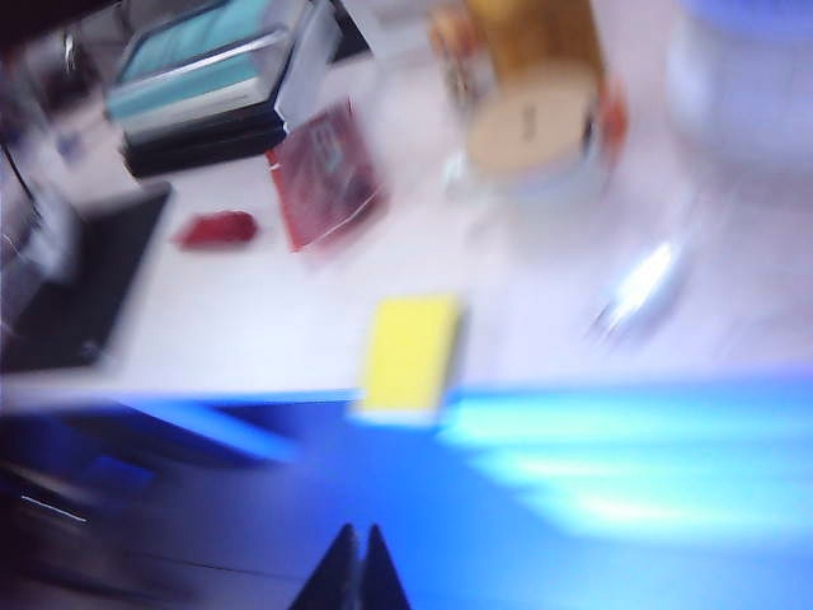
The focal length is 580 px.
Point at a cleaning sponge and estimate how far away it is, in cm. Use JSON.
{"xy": [407, 356], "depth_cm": 43.8}
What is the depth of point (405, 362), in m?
0.436
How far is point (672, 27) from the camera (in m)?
0.525
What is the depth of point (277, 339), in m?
0.560
